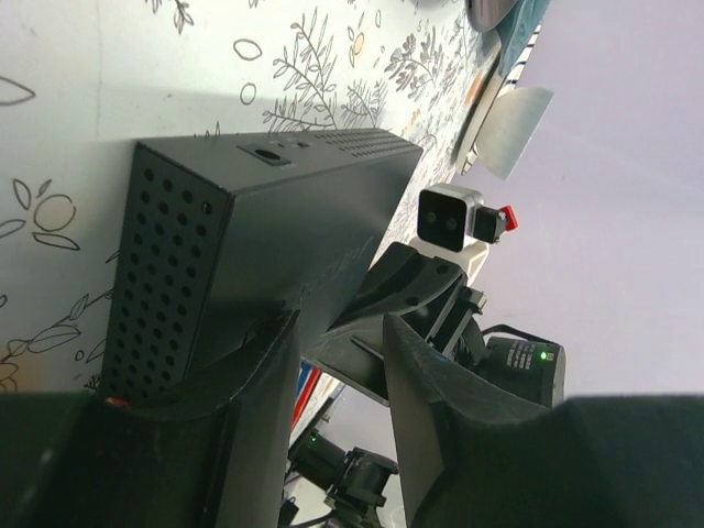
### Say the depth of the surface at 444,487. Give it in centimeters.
6.2 centimetres

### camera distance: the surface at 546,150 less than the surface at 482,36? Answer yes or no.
no

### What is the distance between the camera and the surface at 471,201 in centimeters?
29.5 centimetres

